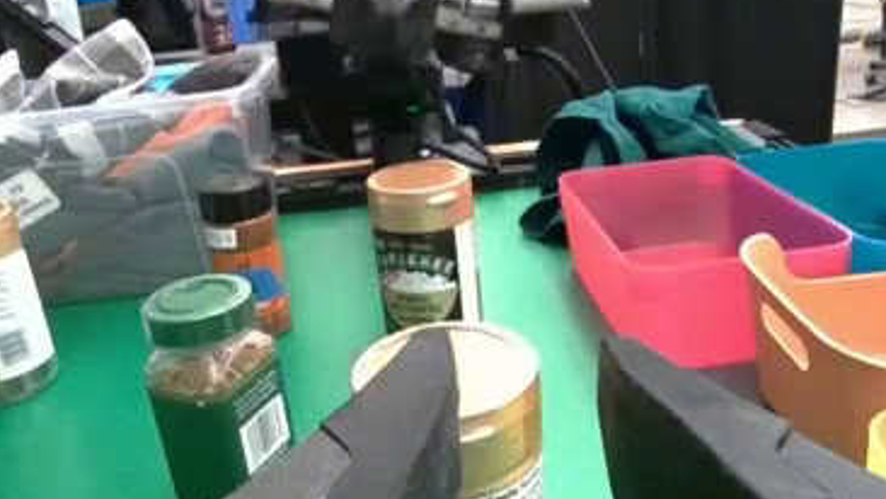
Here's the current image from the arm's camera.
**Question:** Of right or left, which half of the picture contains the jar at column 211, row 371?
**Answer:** left

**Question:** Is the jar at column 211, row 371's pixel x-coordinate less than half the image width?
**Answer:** yes

